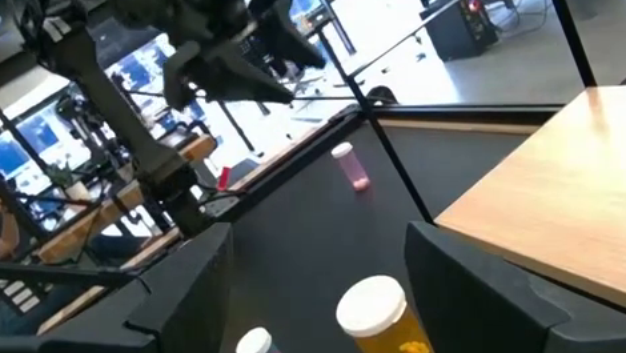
What distance separates the spot at pixel column 442, row 139 from the camera, in cm?
=> Depth: 56.7 cm.
Is the spot at pixel column 249, row 41 further back in the scene than the spot at pixel column 338, row 143?
=> No.
Depth estimate for the spot at pixel column 528, row 80, please. (in cm)
=> About 257.0 cm.
Determine the distance from the spot at pixel column 528, row 80 to the spot at pixel column 446, row 24. (in cm)
=> ~113.9 cm
Compute the depth of the spot at pixel column 109, row 107 in camera coordinates. (in cm)
=> It's roughly 63.9 cm from the lens.
Please determine whether the spot at pixel column 155, row 152 is closer to the camera than the spot at pixel column 446, row 24.
=> Yes.
